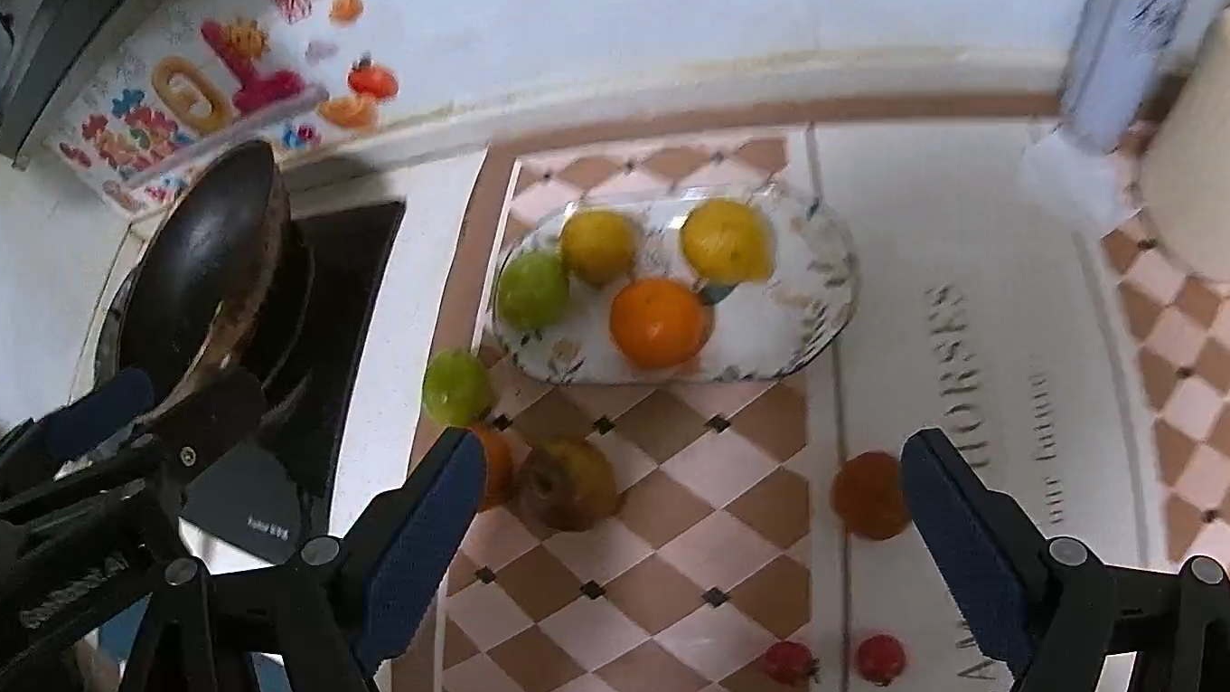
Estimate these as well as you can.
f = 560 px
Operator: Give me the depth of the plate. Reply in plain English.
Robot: The picture puts the plate at a depth of 402 mm.
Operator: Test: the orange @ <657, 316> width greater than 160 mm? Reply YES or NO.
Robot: NO
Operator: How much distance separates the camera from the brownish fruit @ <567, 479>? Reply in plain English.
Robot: From the viewpoint of this photo, the brownish fruit @ <567, 479> is 324 mm away.
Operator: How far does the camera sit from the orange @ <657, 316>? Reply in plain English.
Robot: From where the picture was taken, the orange @ <657, 316> is about 368 mm away.
